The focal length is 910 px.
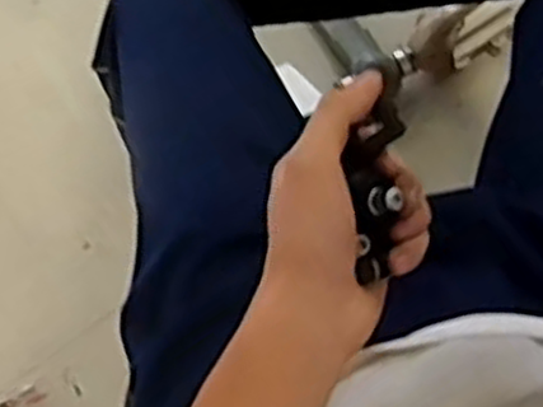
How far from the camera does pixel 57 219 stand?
4.029ft

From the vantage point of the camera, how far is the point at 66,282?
3.892ft

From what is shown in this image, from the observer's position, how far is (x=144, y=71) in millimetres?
703

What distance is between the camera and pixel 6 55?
4.475ft

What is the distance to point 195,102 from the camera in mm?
660

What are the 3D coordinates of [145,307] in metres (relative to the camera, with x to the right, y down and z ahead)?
(-0.080, 0.068, 0.637)

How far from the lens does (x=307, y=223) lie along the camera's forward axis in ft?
1.36

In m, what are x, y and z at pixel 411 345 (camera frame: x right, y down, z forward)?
(0.076, 0.077, 0.496)

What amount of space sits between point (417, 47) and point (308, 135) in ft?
2.94

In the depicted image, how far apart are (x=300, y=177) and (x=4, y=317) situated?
837 millimetres

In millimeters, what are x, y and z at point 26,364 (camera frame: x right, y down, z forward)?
(-274, 183, 1141)

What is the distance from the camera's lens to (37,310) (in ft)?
3.84

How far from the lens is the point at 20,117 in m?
1.31

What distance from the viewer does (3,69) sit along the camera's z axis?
1.35 metres
